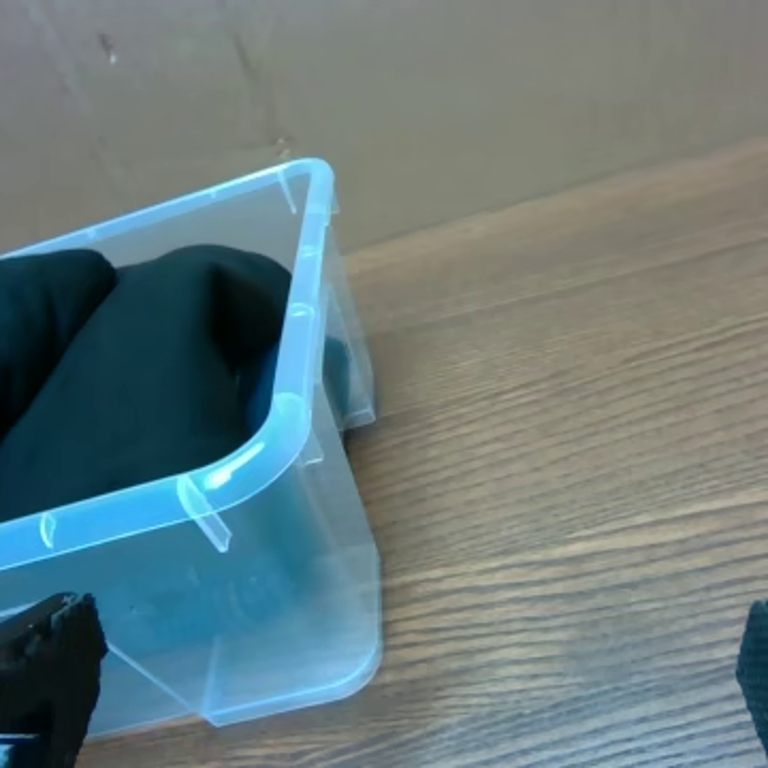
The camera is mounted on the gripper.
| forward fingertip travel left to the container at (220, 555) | 9 centimeters |
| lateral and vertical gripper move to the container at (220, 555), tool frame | left: 6 centimeters / down: 6 centimeters |
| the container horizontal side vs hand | left |
